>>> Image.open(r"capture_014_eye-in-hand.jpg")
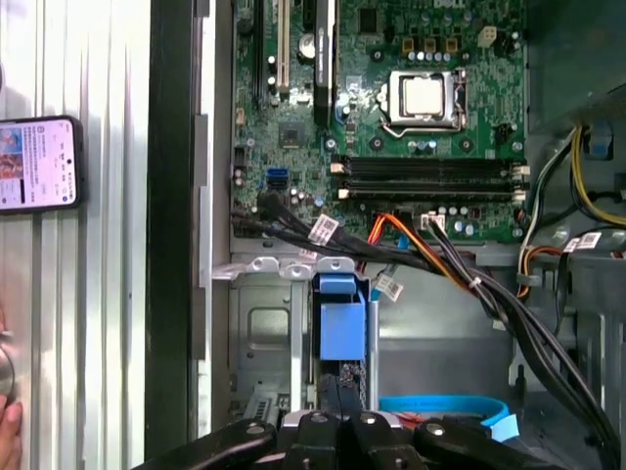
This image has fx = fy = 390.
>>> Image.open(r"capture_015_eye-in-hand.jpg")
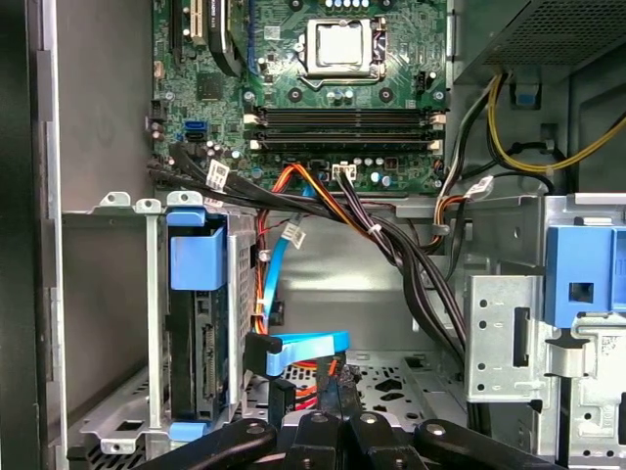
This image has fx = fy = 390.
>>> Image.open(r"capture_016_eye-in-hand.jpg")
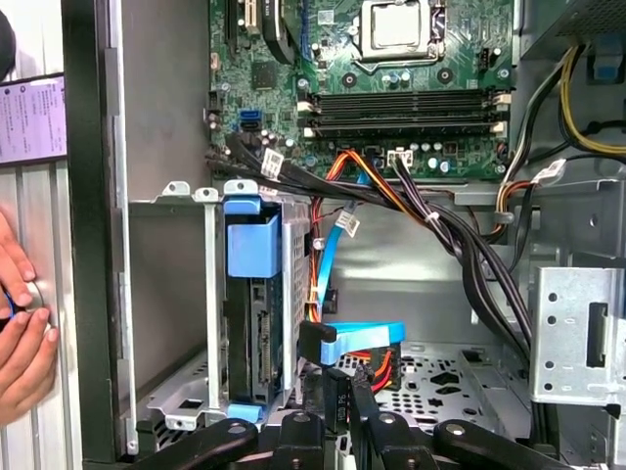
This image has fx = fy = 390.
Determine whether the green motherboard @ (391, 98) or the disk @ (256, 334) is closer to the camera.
The disk.
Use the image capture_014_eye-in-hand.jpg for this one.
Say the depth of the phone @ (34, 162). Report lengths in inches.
12.8in.
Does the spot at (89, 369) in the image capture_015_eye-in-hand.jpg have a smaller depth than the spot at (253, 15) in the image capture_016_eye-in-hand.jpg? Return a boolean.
True
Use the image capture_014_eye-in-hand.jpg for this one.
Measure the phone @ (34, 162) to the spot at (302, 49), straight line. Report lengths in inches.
9.6in.
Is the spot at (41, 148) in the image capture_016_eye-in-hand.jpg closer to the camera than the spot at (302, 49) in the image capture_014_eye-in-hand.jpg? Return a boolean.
False
